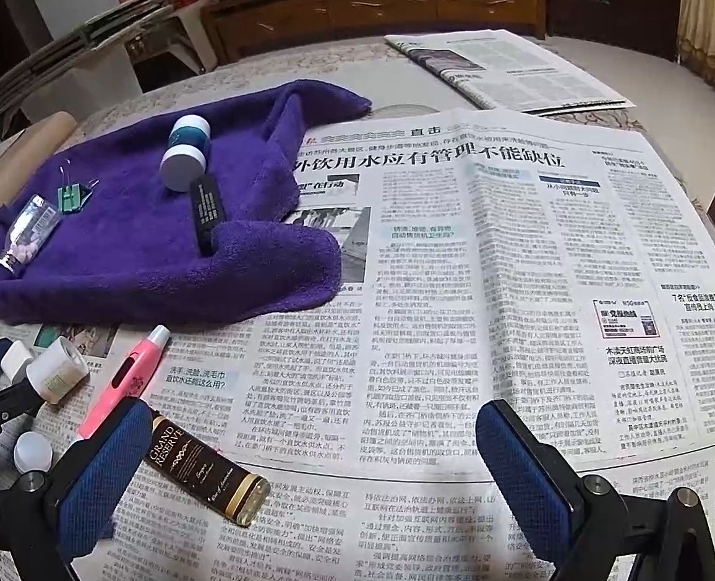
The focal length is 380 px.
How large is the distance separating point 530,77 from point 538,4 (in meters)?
1.84

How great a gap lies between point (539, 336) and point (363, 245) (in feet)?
0.35

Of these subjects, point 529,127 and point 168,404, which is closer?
point 168,404

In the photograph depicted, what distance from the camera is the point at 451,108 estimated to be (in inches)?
11.94

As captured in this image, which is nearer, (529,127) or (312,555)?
(312,555)

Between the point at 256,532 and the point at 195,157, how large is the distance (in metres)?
0.24

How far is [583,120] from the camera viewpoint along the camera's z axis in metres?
0.28

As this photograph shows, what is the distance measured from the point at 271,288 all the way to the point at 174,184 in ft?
0.48

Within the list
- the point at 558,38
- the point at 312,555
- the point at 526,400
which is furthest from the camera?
the point at 558,38

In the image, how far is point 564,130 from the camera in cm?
26.5

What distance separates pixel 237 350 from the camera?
0.18 meters

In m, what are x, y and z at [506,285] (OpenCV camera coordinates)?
(0.076, -0.003, 0.184)

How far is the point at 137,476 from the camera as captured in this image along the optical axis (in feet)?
0.47

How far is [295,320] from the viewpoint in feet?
0.62

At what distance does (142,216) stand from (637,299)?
340 mm

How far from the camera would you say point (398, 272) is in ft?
0.66

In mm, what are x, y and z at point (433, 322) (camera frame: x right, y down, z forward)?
(36, 15, 179)

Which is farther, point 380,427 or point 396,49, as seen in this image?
point 396,49

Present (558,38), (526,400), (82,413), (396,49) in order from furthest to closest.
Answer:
(558,38), (396,49), (82,413), (526,400)

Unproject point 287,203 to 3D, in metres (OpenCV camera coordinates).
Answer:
(-0.043, -0.055, 0.231)

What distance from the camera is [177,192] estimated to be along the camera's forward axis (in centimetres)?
26.6

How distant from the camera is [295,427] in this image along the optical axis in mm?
156

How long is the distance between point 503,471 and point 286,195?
193 millimetres
